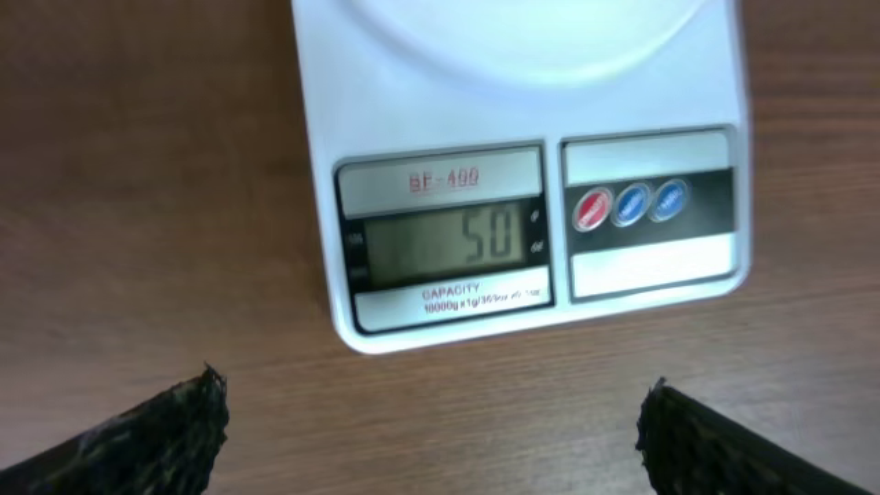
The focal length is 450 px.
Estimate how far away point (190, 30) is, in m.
0.151
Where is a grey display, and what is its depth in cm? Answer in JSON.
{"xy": [465, 239], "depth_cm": 14.6}
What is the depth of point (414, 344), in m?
0.147
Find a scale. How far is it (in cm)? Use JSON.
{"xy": [530, 124], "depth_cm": 14.5}
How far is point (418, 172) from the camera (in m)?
0.140
